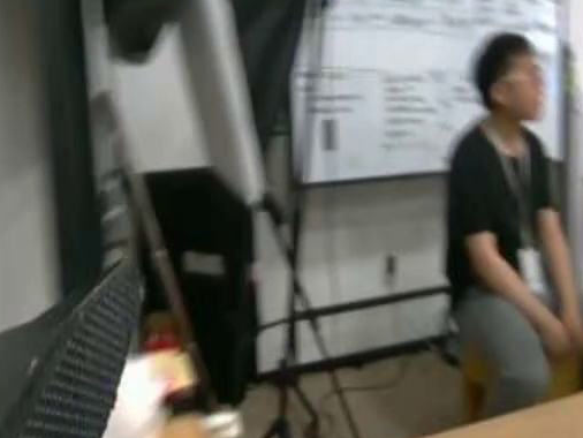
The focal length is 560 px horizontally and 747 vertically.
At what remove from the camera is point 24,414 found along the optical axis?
0.277 feet

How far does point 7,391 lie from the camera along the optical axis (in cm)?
8.7

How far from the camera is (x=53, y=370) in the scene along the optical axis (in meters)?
0.092

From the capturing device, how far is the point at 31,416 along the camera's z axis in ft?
0.281

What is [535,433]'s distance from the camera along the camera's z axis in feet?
2.157
